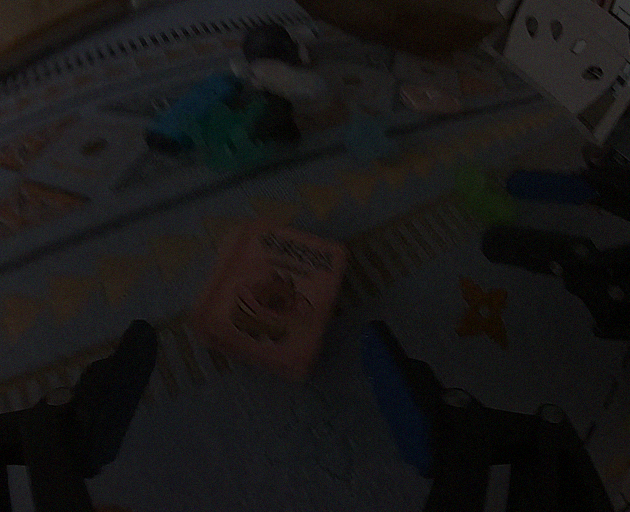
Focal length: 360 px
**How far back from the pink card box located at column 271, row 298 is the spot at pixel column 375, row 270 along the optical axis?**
40 millimetres

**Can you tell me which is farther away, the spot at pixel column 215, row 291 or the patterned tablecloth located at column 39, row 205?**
the patterned tablecloth located at column 39, row 205

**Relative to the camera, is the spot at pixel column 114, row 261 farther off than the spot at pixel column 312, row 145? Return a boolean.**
false

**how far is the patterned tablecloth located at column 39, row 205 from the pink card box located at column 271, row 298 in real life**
138 millimetres

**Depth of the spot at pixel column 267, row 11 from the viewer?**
327 millimetres

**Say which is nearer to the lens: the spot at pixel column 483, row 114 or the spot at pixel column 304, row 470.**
the spot at pixel column 304, row 470

